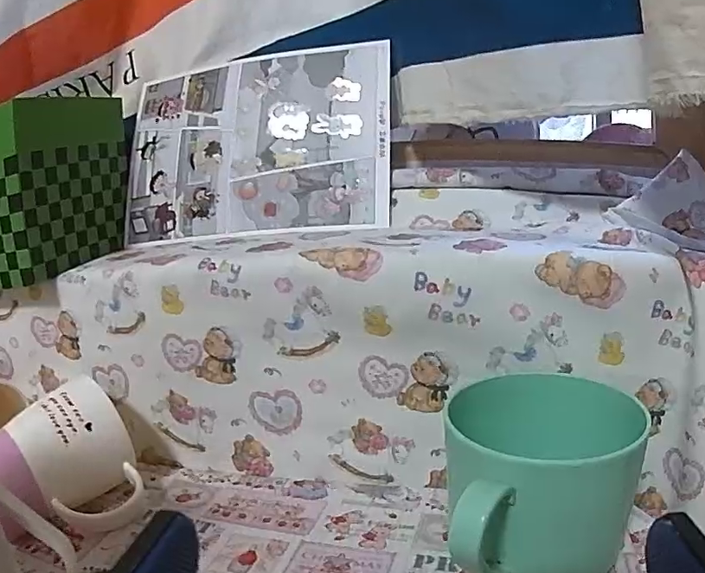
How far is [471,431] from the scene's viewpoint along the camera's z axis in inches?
9.63

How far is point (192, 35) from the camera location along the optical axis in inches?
16.67

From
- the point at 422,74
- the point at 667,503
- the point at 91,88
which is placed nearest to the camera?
the point at 667,503

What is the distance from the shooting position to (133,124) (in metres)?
0.442

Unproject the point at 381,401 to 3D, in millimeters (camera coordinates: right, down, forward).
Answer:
(16, 67, 306)

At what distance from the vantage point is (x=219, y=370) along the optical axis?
32.8 centimetres

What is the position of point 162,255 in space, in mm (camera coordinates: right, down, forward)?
(-134, -24, 358)

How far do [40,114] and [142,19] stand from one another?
0.559ft

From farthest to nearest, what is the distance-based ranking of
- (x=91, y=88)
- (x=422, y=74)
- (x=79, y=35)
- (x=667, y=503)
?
(x=91, y=88), (x=79, y=35), (x=422, y=74), (x=667, y=503)

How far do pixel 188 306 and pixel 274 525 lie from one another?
142 millimetres

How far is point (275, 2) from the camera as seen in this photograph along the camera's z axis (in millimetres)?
403

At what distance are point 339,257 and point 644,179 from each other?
244mm

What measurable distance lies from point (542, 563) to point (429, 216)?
0.255 meters

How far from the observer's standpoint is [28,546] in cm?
25.8

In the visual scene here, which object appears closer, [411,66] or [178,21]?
[411,66]

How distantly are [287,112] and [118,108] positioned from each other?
0.153 meters

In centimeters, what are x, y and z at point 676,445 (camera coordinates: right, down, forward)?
(18.6, 8.8, 25.4)

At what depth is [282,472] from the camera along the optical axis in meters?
0.335

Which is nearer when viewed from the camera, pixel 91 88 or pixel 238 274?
pixel 238 274

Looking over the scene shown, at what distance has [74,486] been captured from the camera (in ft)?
0.925

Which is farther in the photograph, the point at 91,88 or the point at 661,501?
the point at 91,88

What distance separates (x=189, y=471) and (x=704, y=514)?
34.3cm

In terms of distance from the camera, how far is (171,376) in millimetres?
337
